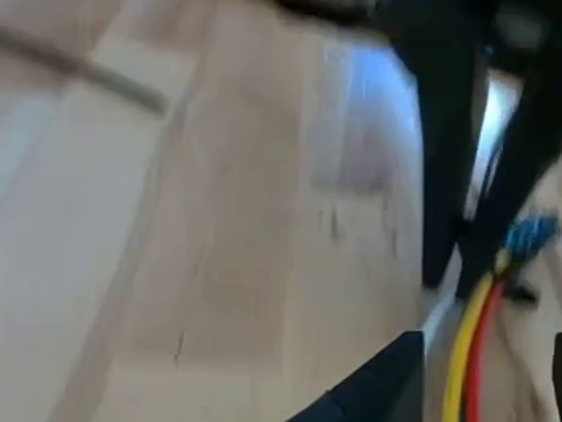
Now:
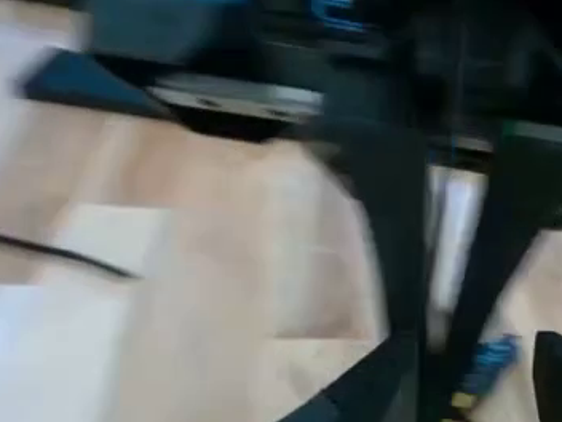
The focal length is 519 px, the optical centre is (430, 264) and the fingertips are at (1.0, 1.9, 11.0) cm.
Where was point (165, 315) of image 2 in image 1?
[201, 154]
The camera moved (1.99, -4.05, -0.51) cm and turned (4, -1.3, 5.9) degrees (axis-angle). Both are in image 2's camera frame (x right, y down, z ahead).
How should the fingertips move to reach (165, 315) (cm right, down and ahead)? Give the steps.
Same point in image 1: (201, 154)
Lens distortion: small
Without the rotation = (201, 154) rotated by (-4, 1.3, -5.9) degrees = (209, 215)
Shift in y = 215 − 315 = -100 px
Pixels from centre = 215 − 264 = -49 px
Depth = (focal length × move down − pixels from centre × move ahead) / shift = (519 × (-4.05) − (-49) × (-0.51)) / (-100) = (-2101.95 − 24.99) / (-100) = -2126.94 / (-100) = 21.3 cm
Right of the camera ≈ -11.1 cm
Down from the camera ≈ 2.1 cm
From the fingertips = (right, down, depth) − fingertips = (-11.1, 2.1, 21.3) − (1.0, 1.9, 11.0) = (-12.1, 0.2, 10.3) cm
Between the fingers? no
